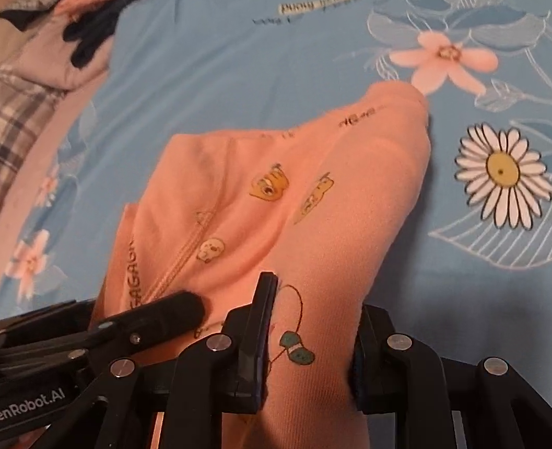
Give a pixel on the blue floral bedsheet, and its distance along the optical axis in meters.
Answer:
(257,61), 0.314 meters

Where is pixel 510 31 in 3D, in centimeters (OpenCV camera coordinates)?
(19.2, -15.9, 17.8)

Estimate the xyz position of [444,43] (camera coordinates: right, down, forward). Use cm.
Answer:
(13.7, -14.9, 20.9)

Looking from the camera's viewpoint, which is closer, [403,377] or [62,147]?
[403,377]

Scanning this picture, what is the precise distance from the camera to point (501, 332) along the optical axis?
0.366ft

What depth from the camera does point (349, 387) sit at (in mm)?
79

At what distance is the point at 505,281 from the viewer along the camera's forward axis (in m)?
0.120

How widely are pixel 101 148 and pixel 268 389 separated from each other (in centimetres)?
39.6

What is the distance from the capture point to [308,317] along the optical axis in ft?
0.293

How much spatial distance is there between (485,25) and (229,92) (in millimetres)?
256

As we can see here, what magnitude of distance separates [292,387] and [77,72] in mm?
932

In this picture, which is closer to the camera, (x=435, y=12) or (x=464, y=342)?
(x=464, y=342)

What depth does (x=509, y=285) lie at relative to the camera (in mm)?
119

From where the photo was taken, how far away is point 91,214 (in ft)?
1.056

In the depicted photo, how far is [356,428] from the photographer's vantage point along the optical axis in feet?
0.251

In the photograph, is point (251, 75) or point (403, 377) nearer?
point (403, 377)

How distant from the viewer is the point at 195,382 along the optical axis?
2.66 inches

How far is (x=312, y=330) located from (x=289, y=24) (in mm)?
362
